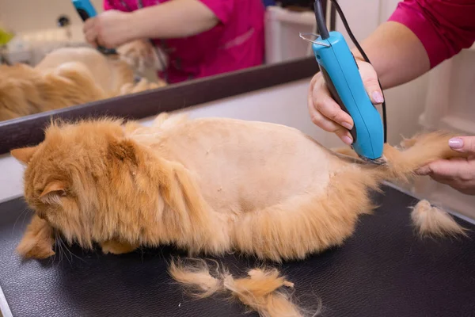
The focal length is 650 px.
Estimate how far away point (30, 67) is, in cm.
109.0
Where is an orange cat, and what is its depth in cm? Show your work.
Position in the image: (201, 187)
Edge pixels: (27, 187), (457, 155)
Size in the image = √((457 − 27)² + (187 − 155)²) = 431 px
Physical size ≈ 54.9 cm
Distance from the camera = focal length × physical size / size in the image = 650 × 54.9 / 431 = 82.8 cm
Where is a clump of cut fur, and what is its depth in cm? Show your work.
Position in the image: (435, 221)
Edge pixels: (411, 211), (466, 235)
Size in the image = √((466 − 411)² + (235 − 211)²) = 60 px
Physical size ≈ 8.3 cm
Distance from the camera = focal length × physical size / size in the image = 650 × 8.3 / 60 = 89.9 cm
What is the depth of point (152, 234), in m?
0.823
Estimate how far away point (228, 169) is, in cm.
82.9
